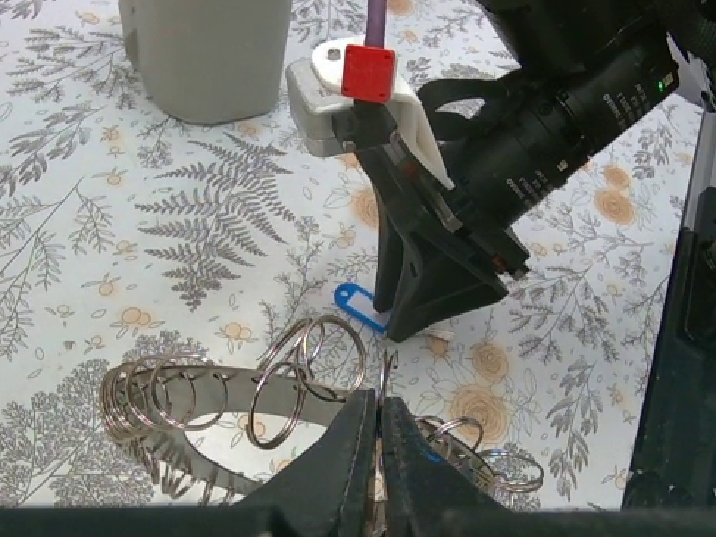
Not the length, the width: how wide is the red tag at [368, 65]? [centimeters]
1.9 centimeters.
